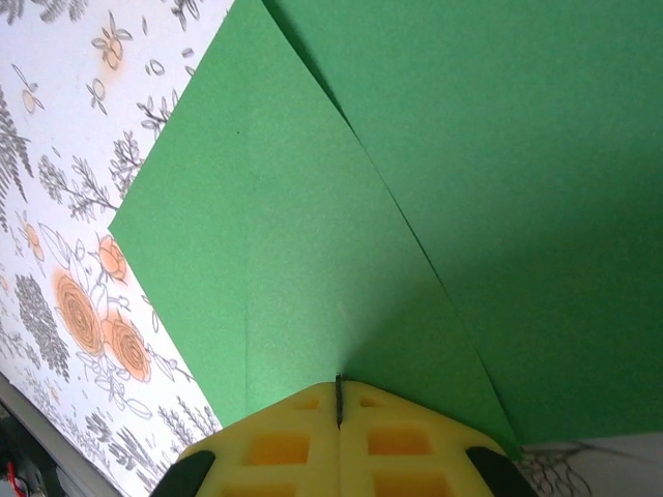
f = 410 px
Depth of pixel (167, 367) minus depth of pixel (377, 250)?
a: 6.7 cm
b: 13.2 cm
c: 3.4 cm
d: 1.7 cm
Answer: a
Depth of pixel (96, 432) minus depth of pixel (326, 350)?
a: 18.5 cm
b: 12.5 cm
Answer: b
Depth of pixel (271, 274) minus depth of pixel (644, 341)?
a: 4.0 cm
b: 6.3 cm
Answer: a
